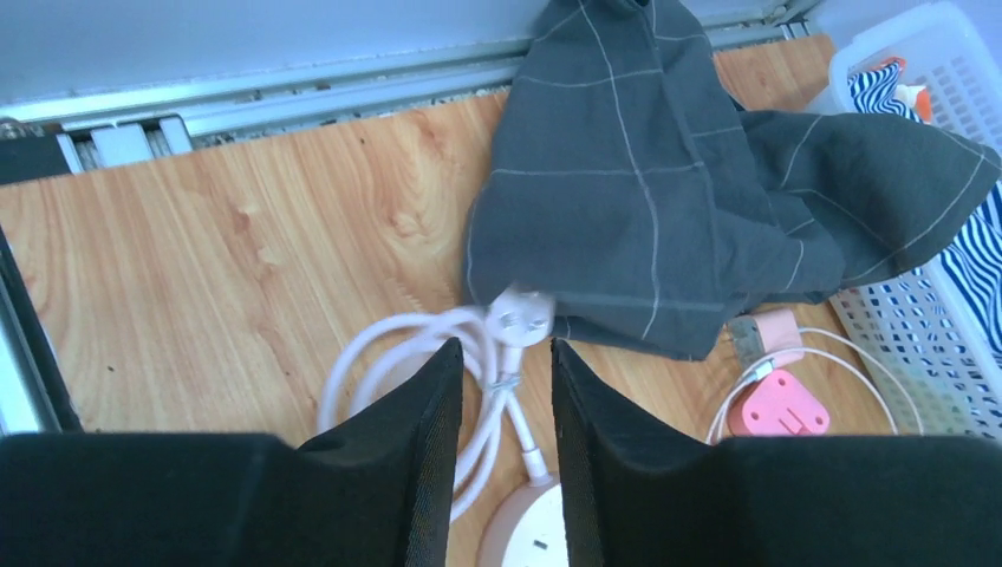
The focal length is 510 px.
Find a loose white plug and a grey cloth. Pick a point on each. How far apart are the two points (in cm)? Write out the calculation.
Loose white plug: pixel (521, 317), depth ≈ 26.7 cm
Grey cloth: pixel (662, 201), depth ≈ 28.0 cm
Difference across the image ≈ 10.0 cm
Depth difference = 28.0 - 26.7 = 1.3 cm
Straight-line distance = √(difference across the image² + depth difference²) = √(10.0² + 1.3²) = 10.1 cm
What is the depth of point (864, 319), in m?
0.404
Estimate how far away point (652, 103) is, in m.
0.318
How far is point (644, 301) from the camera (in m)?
0.263
